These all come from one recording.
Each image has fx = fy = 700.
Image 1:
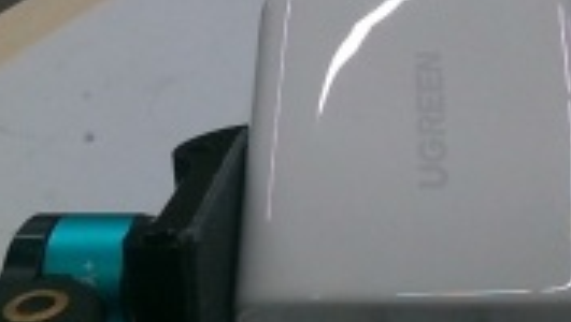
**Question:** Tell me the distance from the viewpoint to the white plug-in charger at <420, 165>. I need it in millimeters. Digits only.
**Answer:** 93

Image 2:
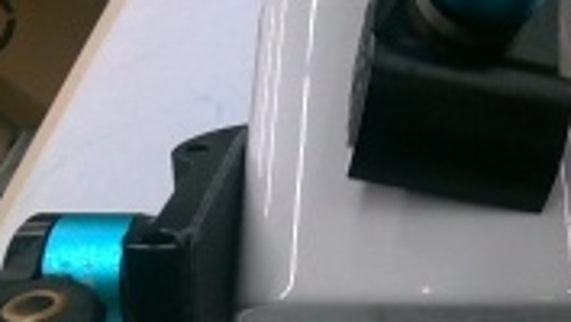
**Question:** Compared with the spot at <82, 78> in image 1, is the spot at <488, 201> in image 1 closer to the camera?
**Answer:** yes

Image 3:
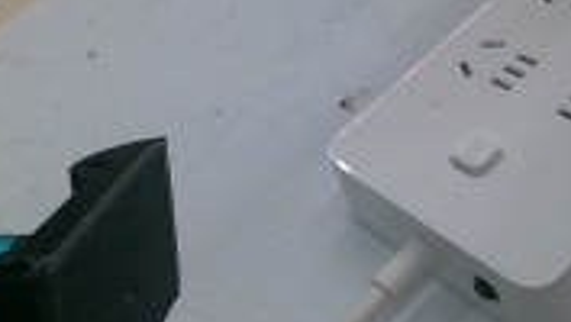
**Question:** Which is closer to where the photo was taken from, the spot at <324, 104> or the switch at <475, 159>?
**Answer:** switch at <475, 159>

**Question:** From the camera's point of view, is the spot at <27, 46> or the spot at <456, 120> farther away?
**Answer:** spot at <27, 46>

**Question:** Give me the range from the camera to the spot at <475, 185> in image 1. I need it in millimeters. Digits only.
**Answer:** 91

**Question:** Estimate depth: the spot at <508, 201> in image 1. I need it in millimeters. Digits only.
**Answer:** 89

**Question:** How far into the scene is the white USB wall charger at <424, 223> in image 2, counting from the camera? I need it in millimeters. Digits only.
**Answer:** 88

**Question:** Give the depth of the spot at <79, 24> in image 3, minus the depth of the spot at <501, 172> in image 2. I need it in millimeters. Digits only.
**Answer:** 310

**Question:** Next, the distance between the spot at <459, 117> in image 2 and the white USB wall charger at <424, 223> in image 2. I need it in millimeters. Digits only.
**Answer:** 14

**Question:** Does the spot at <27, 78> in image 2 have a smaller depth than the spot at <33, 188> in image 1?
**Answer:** no

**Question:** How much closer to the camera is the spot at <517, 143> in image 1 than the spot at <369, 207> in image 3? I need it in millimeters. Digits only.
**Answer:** 124

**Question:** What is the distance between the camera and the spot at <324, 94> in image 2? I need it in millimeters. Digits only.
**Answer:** 100

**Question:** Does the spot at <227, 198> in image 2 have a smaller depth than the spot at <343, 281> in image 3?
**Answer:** yes

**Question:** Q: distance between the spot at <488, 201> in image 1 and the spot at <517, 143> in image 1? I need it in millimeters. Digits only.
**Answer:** 10

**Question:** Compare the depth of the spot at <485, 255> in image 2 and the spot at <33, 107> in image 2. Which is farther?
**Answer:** spot at <33, 107> in image 2

